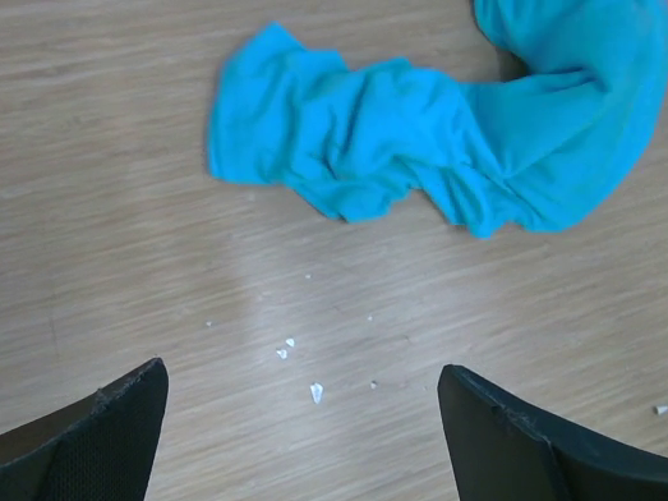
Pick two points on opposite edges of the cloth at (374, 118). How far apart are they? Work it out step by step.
Physical span ≈ 34.3 cm
Opposite edges: (211, 118), (657, 118)
Apparent span = 657 − 211 = 446 px
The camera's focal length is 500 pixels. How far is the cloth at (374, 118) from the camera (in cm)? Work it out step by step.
Depth = focal length × physical span / apparent span = 500 × 34.3 / 446 = 38.5 cm
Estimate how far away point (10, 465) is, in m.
0.074
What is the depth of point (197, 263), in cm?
36.0
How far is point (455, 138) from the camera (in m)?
0.368
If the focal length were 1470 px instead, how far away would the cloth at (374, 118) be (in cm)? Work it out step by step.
Depth = focal length × physical span / apparent span = 1470 × 34.3 / 446 = 113.1 cm
